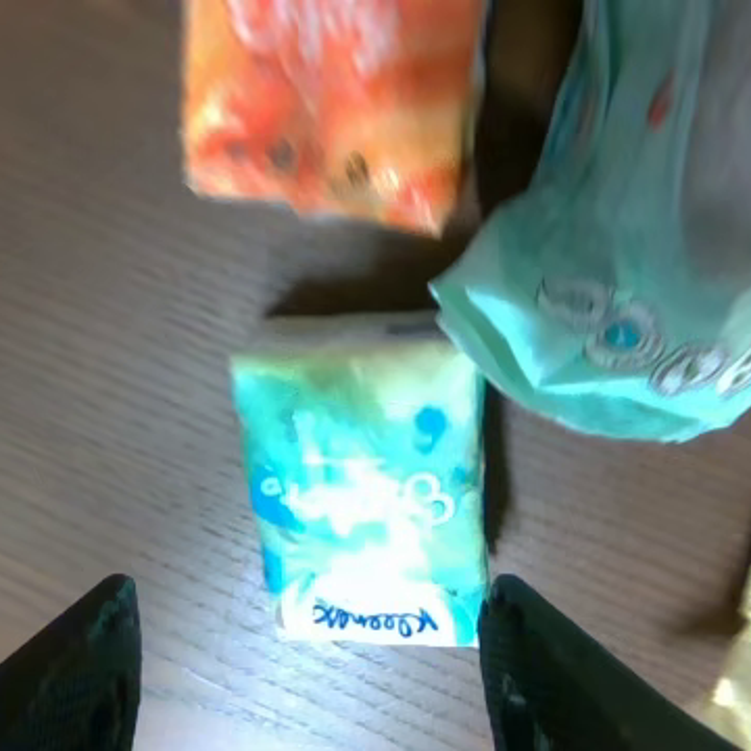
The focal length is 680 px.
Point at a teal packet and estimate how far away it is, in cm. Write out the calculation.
Location: (355, 384)
Opposite edges: (249, 484), (481, 478)
Apparent size = sqrt((481 - 249)^2 + (484 - 478)^2) = 232 px
True size: about 4.8 cm
Distance = focal length * true size / apparent size = 680 * 4.8 / 232 = 14.1 cm
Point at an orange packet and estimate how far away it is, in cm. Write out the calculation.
Location: (332, 82)
Opposite edges: (184, 109), (471, 118)
Apparent size = sqrt((471 - 184)^2 + (118 - 109)^2) = 287 px
True size: about 5.1 cm
Distance = focal length * true size / apparent size = 680 * 5.1 / 287 = 12.1 cm
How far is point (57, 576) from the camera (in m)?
0.21
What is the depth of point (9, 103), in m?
0.16
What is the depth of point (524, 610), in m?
0.08
